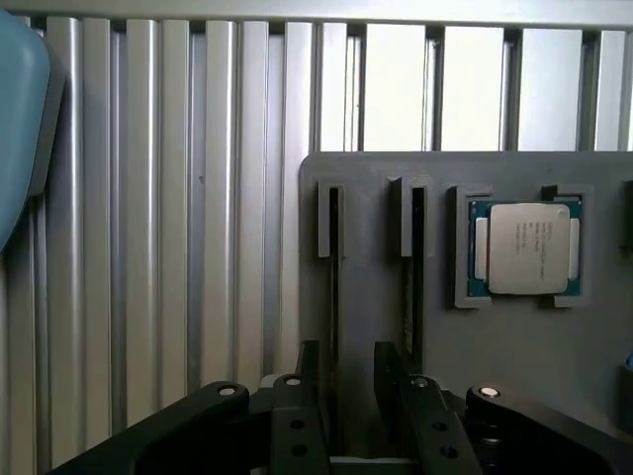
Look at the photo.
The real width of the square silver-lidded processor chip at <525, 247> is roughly 3.8cm.
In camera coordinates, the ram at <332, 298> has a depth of 18.9cm.
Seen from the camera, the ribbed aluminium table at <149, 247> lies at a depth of 20.2cm.
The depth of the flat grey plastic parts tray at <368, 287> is 19.5cm.
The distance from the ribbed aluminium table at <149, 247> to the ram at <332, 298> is 9.9cm.
